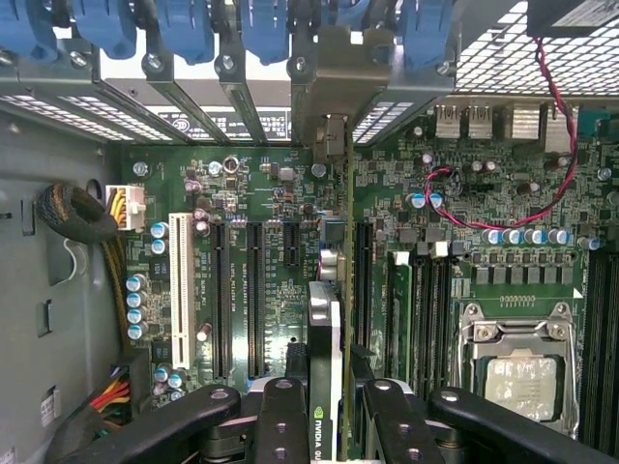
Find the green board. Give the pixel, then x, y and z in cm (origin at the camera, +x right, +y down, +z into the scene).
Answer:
(266, 193), at (-2.4, -2.4, 21.8)

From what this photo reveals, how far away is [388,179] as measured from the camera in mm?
220

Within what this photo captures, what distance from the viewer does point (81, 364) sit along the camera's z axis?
185 mm

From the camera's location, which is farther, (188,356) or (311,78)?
(188,356)

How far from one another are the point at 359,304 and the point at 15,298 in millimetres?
162

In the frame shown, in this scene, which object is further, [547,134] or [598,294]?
[598,294]

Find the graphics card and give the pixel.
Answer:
(325, 333)

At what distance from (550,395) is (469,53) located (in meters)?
0.21

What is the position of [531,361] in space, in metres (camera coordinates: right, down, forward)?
(0.133, 0.075, 0.225)

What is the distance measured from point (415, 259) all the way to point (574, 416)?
14.3 cm

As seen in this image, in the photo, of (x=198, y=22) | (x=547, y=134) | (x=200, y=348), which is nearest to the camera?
(x=198, y=22)

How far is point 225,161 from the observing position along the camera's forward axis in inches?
8.48

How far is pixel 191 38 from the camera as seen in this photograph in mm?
95

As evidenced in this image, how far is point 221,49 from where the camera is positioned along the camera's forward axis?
10.4cm

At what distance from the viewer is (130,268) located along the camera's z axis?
8.47 inches

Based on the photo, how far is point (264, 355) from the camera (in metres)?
0.22

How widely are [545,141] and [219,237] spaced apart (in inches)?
7.11

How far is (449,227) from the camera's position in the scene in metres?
0.22

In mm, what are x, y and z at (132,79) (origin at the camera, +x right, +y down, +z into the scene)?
(-51, -45, 109)
